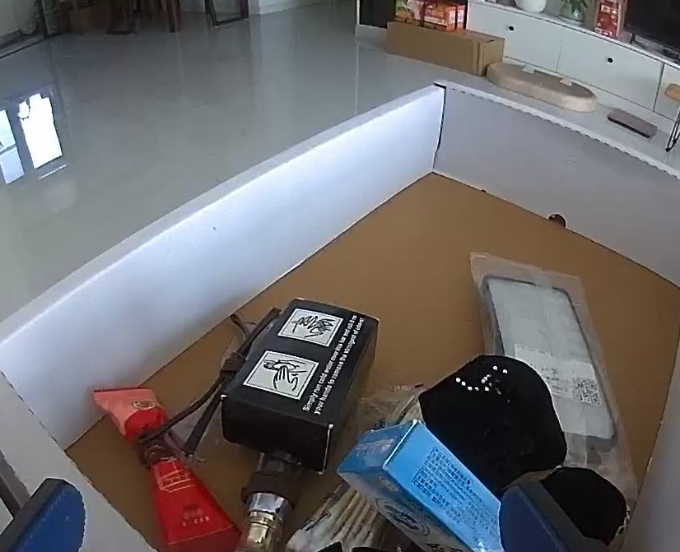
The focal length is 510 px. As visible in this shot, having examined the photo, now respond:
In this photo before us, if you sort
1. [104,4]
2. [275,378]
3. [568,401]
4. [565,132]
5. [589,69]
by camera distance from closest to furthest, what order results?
1. [275,378]
2. [568,401]
3. [565,132]
4. [589,69]
5. [104,4]

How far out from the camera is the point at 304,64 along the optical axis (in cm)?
276.0

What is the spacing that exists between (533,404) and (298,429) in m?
0.106

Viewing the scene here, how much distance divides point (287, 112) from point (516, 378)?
6.974 feet

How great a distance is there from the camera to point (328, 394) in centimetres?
23.3

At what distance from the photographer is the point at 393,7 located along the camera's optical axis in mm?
3107

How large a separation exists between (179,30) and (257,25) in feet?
2.119

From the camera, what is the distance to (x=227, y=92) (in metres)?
2.382

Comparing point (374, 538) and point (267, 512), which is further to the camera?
point (267, 512)

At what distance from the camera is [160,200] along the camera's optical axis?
1.570m

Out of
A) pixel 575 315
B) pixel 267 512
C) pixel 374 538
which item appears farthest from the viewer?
pixel 575 315

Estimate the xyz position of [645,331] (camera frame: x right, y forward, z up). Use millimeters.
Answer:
(246, 351, -36)

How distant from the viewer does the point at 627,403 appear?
11.71 inches

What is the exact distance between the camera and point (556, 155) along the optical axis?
0.441 metres

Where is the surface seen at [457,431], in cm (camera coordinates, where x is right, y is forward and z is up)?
(4.9, 19.8, -6.3)

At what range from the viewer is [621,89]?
240.3 cm

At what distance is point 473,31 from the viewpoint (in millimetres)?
2782

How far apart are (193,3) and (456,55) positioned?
256.0 cm

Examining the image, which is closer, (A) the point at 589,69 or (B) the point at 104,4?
(A) the point at 589,69

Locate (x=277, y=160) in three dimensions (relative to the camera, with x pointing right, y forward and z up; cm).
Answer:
(-3.8, 31.6, 7.4)

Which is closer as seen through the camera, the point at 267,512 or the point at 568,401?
the point at 267,512

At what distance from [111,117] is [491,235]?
227.8cm

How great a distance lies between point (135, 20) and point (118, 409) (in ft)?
15.596
